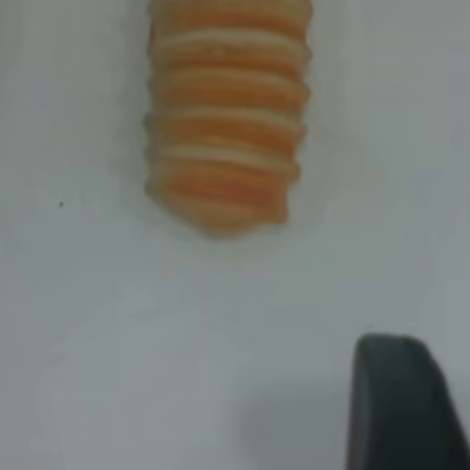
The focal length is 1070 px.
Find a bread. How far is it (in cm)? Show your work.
Position in the image: (229, 11)
Edges: (150, 50), (310, 53)
Apparent size = √((310 - 150)² + (53 - 50)²) = 160 px
Actual size ≈ 6.2 cm
Distance = focal length · actual size / apparent size = 1070 · 6.2 / 160 = 41.5 cm
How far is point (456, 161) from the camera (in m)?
0.429
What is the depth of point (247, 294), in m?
0.417
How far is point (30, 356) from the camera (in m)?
0.412
